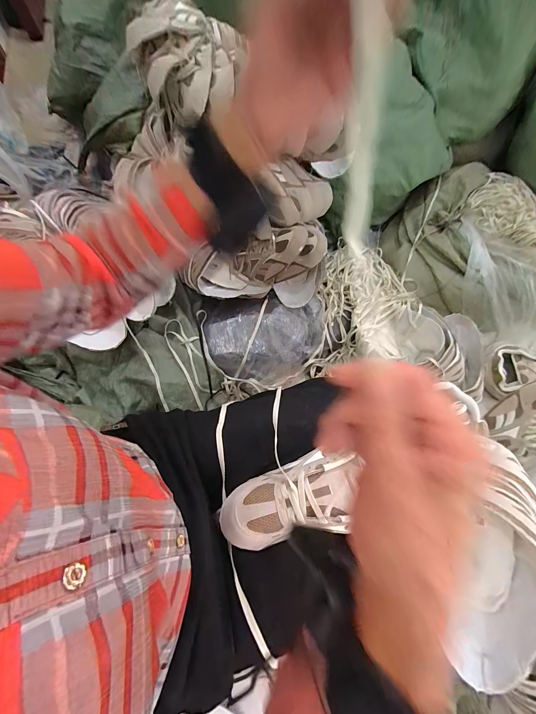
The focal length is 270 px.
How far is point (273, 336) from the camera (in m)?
0.72
